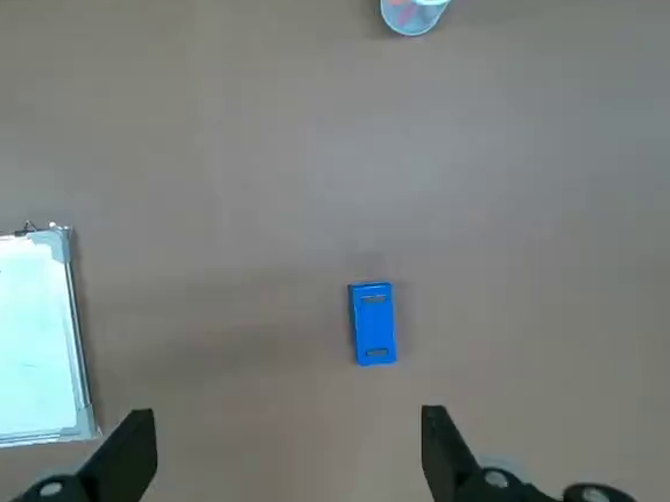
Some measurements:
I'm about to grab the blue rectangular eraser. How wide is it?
About 5.4 centimeters, judging by the image.

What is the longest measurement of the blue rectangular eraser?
That's around 11.0 centimeters.

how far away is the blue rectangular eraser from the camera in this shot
Its depth is about 59.5 centimeters.

